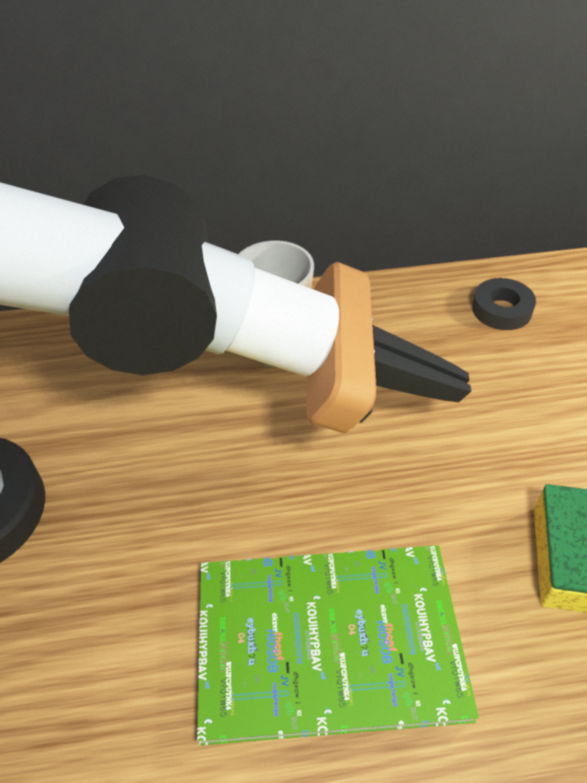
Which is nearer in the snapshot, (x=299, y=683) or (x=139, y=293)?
(x=139, y=293)

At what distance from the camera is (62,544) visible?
0.586m

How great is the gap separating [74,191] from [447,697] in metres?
0.775

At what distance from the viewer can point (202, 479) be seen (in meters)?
0.626

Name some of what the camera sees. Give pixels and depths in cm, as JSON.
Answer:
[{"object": "book", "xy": [329, 646], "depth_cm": 51.1}]

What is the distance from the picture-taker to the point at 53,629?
537 millimetres

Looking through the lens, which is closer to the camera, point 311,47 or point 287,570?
point 287,570

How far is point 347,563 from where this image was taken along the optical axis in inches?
21.81

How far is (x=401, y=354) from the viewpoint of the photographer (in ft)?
1.816

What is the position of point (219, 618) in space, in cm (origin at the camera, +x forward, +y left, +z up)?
(52.6, 5.7, -17.6)

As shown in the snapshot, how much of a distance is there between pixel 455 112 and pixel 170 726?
2.656 ft

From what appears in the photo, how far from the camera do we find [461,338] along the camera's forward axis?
29.02 inches

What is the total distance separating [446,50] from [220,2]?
28.5 cm

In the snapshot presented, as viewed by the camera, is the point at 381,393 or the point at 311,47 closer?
the point at 381,393

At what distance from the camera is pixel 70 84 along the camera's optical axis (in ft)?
2.688

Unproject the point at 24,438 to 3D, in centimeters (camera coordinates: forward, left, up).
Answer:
(66.1, 26.1, -4.6)

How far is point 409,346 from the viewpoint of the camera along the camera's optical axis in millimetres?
558

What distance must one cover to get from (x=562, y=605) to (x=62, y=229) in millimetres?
456
